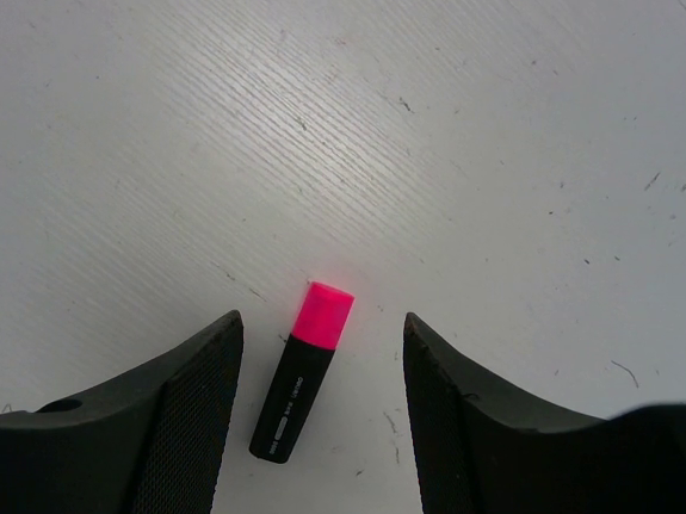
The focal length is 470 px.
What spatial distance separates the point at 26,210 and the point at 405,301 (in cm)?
21.3

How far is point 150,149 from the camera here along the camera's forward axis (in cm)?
25.1

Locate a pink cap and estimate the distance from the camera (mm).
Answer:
(322, 316), 260 mm

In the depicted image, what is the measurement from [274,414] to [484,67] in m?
0.24

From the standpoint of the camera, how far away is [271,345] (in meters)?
0.27

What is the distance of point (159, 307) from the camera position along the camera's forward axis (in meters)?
0.26

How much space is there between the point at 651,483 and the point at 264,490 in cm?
27.6

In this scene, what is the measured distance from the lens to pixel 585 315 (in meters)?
0.30

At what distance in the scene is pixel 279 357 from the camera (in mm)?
269

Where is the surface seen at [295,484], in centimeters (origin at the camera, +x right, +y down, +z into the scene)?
(-2.9, 13.7, 27.5)

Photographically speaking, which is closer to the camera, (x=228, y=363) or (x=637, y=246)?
(x=228, y=363)

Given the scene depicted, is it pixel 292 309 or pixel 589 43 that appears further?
pixel 589 43

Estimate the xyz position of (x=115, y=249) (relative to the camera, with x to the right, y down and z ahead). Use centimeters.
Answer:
(-12.3, -0.4, 25.1)

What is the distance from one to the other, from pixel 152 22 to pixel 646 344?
0.36 metres

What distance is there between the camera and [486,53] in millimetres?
279

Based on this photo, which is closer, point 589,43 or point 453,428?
point 453,428

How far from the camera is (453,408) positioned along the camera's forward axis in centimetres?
8.2

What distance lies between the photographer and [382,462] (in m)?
0.28
